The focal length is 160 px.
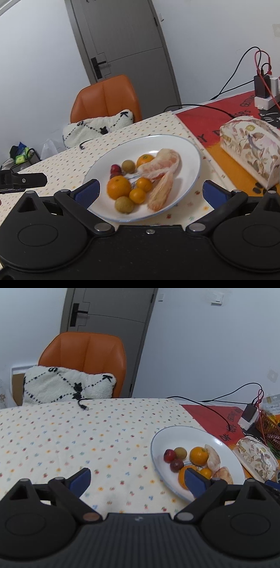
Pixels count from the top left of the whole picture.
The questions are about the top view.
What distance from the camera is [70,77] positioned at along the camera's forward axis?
4.981ft

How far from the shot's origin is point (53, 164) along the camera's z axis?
48.8cm

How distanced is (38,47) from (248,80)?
193.5 cm

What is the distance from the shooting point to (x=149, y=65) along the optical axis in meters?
1.60

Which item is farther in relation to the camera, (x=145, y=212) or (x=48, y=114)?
(x=48, y=114)

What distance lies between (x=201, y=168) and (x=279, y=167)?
5.28 inches

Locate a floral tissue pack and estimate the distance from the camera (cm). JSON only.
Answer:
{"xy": [253, 148], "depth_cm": 19.1}

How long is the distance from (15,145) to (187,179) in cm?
223.9

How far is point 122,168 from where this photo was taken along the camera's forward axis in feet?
1.01

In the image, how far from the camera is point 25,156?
62.03 inches

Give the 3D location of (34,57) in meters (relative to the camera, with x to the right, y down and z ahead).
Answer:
(-1.191, -0.908, 1.321)

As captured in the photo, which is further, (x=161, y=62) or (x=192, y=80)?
(x=161, y=62)

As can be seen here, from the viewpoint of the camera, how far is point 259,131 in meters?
0.19

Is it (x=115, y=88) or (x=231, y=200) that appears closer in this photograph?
(x=231, y=200)

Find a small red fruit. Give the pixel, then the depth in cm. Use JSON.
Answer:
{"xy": [115, 168], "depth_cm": 30.2}

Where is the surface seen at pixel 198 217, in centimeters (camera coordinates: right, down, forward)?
(7.7, 10.3, 18.7)

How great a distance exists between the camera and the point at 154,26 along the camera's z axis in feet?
4.66

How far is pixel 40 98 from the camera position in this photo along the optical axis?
1.53 metres

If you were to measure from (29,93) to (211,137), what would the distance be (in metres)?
1.91
